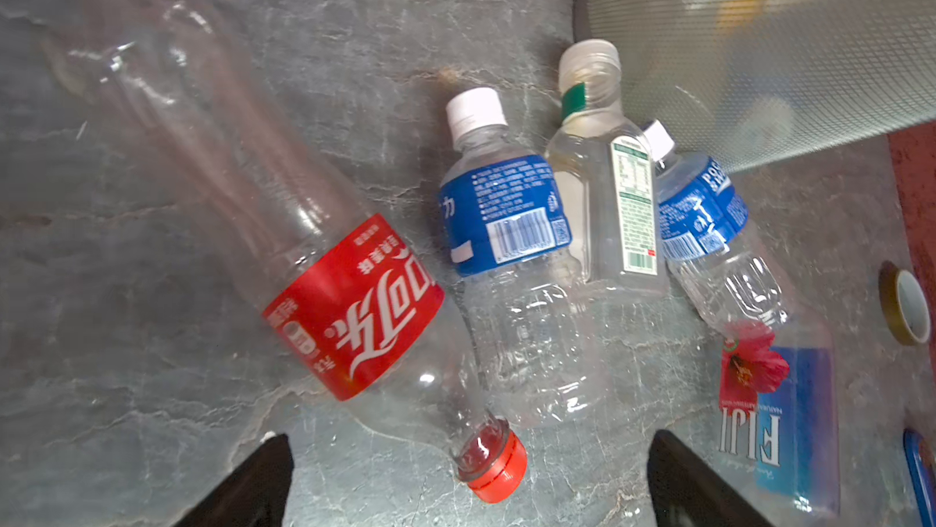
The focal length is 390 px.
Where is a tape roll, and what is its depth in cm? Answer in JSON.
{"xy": [906, 310], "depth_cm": 48.9}
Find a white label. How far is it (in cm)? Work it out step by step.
Location: (627, 150)
Opposite edges: (628, 136), (643, 273)
Span in the image = √((643 - 628)² + (273 - 136)²) = 138 px
True span ≈ 7.7 cm
Distance from the camera = focal length · true span / span in the image = 390 · 7.7 / 138 = 21.8 cm
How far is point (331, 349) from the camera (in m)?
0.144
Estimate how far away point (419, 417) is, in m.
0.160
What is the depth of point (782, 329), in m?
0.282
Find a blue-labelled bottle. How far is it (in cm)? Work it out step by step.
Location: (545, 377)
Opposite edges: (470, 90), (555, 422)
Span in the image = √((555 - 470)² + (422 - 90)²) = 343 px
True span ≈ 15.9 cm
Distance from the camera = focal length · true span / span in the image = 390 · 15.9 / 343 = 18.1 cm
